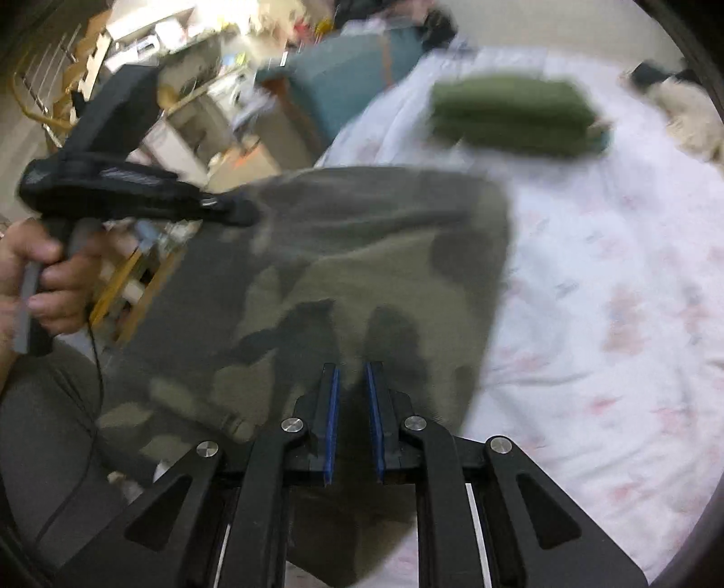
Input: What's the camera depth reading for the folded green garment at (511, 113)?
Output: Somewhere near 26.1 centimetres.
Input: the depth at the teal box at (343, 81)?
Output: It's roughly 42.3 centimetres from the lens.
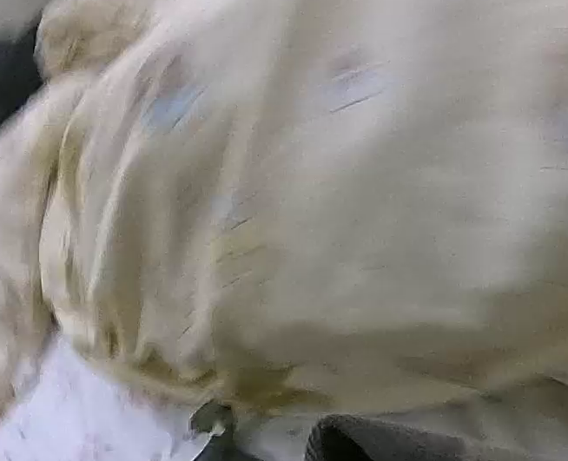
Input: What's the camera depth reading for the spot at pixel (175, 115)?
Output: Somewhere near 29.2 centimetres.
Input: the depth at the bulky cream duvet at (480, 170)?
Output: It's roughly 20.7 centimetres from the lens.
